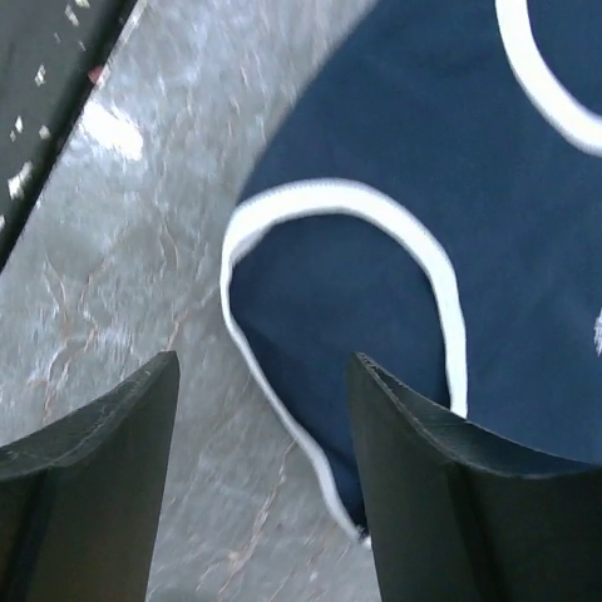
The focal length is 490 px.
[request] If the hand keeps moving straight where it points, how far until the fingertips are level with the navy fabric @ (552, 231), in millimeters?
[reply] 56 mm.
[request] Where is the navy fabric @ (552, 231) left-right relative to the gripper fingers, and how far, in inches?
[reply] 4.3 in to the right.
